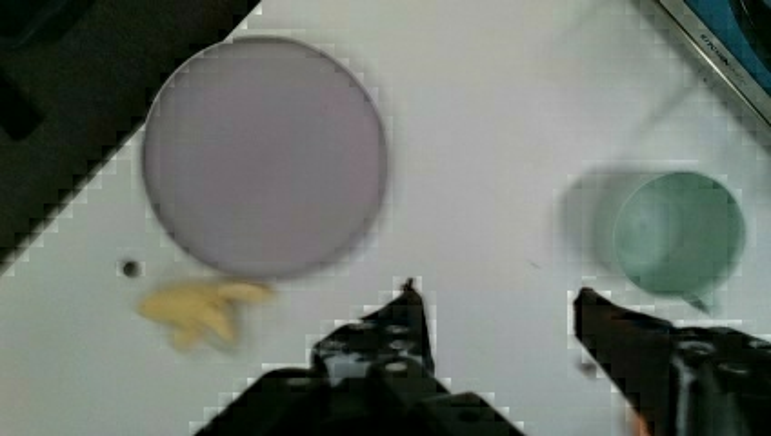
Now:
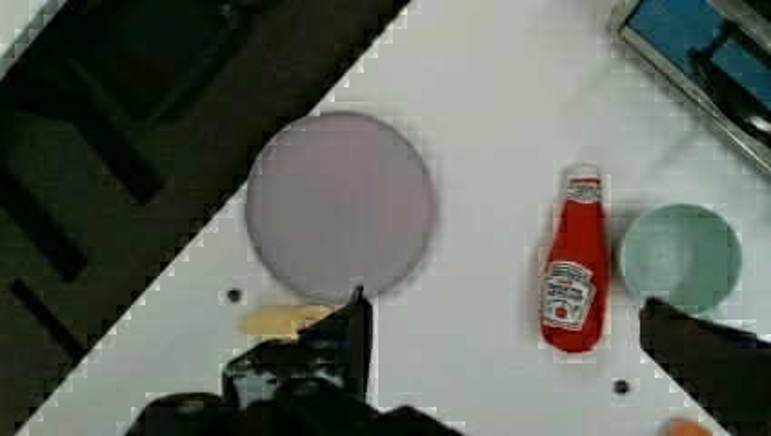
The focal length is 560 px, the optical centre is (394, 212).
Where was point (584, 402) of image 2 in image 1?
out of view
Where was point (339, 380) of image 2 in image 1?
on the gripper
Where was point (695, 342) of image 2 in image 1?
on the gripper
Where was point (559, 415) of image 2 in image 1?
out of view
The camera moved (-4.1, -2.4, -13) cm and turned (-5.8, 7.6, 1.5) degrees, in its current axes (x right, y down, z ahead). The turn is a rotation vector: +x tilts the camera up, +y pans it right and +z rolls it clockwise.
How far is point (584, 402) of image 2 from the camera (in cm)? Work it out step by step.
In image 1: out of view, so can't triangulate
Estimated depth ≈ 57.4 cm
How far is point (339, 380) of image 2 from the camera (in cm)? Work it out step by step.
In image 1: it moves with the camera, so can't triangulate
Estimated depth ≈ 10.9 cm
